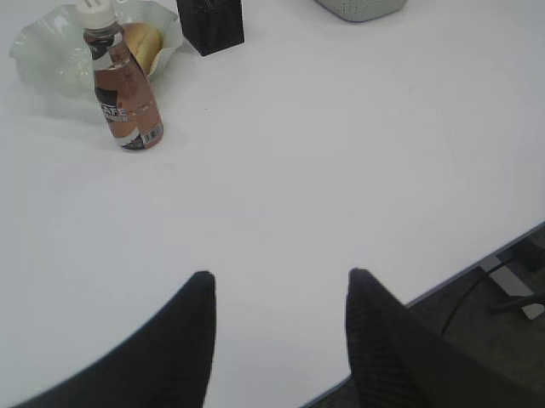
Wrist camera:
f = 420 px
Measured at the fingertips, my distance to the bottle seen at 123,86 is 0.37 m.
